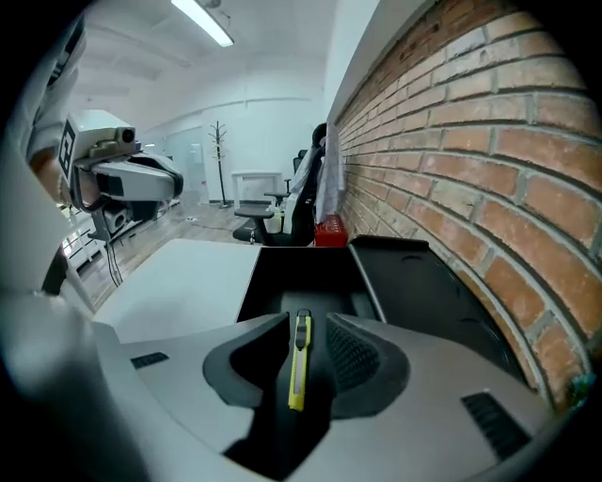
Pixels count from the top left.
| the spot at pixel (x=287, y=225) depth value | 100 centimeters |
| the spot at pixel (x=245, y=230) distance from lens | 99 centimeters |
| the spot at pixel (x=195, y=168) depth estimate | 261 centimeters |
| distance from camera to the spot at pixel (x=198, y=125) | 214 centimeters |
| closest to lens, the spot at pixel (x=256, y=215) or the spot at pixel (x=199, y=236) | The spot at pixel (x=256, y=215) |
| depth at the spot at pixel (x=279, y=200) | 137 centimeters |
